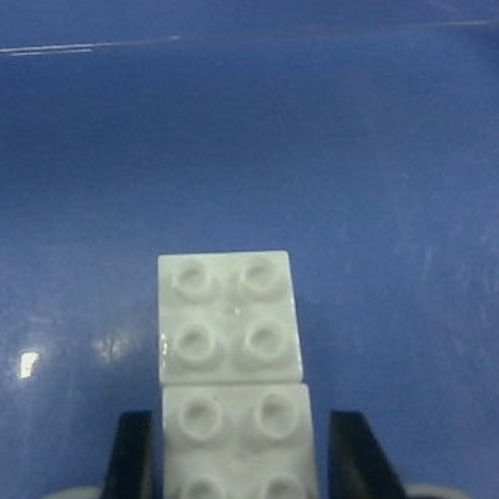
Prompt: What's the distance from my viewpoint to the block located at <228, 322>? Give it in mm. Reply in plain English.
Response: In this image, the depth of the block located at <228, 322> is roughly 162 millimeters.

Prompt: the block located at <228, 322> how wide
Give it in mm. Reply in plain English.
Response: To fit around the block located at <228, 322>, the fingers should spread 31 millimeters.

